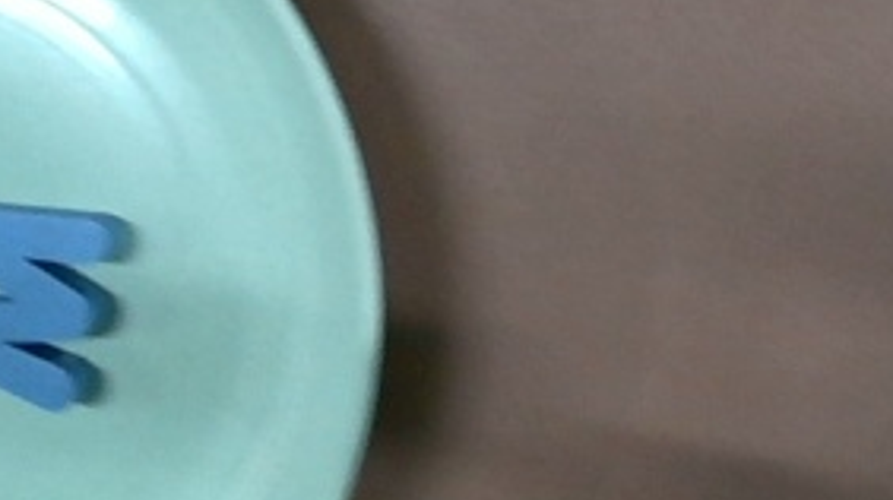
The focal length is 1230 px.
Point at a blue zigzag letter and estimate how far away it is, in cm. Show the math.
Location: (4, 333)
Edge pixels: (7, 389), (40, 211)
Size in pixels = sqrt((40 - 7)^2 + (389 - 211)^2) = 181 px
Physical size: about 3.6 cm
Distance from the camera = focal length * physical size / size in pixels = 1230 * 3.6 / 181 = 24.5 cm
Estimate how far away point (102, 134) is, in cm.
23.5
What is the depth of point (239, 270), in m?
0.235
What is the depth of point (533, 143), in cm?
23.9
